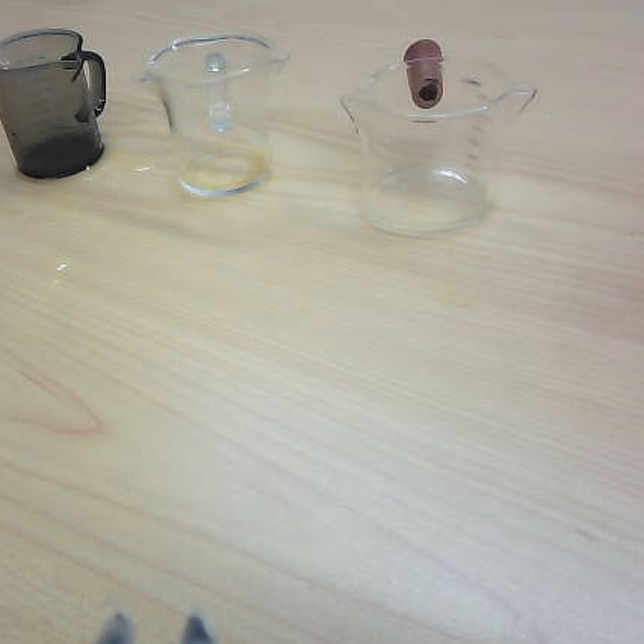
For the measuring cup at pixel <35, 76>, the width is 65 millimeters.
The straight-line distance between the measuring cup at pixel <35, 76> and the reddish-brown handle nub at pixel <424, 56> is 191 millimeters.
